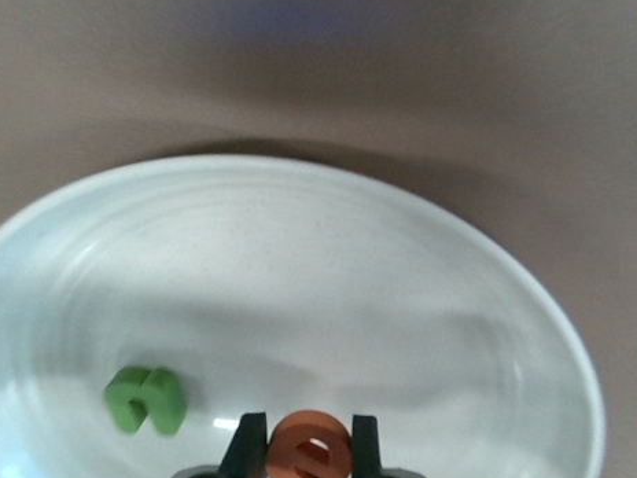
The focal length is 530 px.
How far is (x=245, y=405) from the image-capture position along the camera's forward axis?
7.12 inches

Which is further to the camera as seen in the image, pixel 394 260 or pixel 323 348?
pixel 323 348

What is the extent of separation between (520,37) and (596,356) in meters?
0.10

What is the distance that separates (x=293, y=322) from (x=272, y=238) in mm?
29

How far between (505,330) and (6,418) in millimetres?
162

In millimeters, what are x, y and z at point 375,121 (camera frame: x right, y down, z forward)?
(14, -29, 134)

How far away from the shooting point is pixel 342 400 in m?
0.17

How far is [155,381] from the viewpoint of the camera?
0.17 m

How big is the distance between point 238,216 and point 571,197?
3.50 inches

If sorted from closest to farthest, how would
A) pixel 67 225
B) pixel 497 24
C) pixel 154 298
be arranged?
1. pixel 497 24
2. pixel 67 225
3. pixel 154 298

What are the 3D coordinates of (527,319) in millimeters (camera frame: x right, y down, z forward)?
(56, 22, 140)

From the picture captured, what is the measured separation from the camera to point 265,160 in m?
0.12

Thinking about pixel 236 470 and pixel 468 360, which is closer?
pixel 236 470

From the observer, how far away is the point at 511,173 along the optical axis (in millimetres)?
136

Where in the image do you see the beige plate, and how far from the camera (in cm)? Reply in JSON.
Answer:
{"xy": [453, 279], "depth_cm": 14.4}

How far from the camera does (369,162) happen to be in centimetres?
13.9

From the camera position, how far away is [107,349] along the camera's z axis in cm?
17.5

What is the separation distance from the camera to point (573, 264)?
14.5cm
